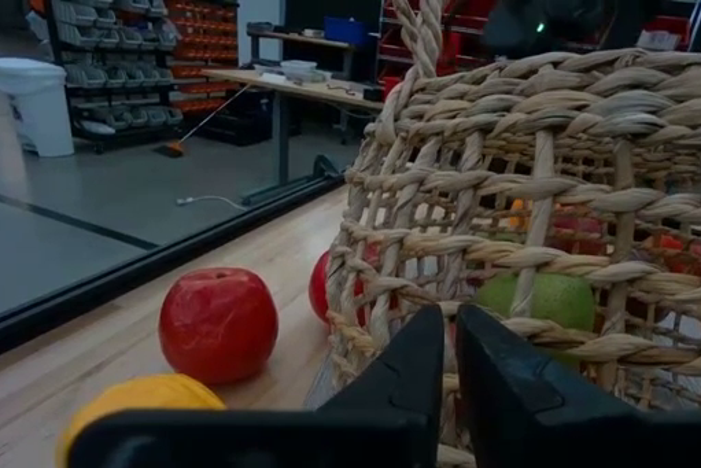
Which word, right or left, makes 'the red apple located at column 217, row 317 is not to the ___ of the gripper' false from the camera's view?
Left.
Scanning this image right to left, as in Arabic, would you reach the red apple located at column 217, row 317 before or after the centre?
After.
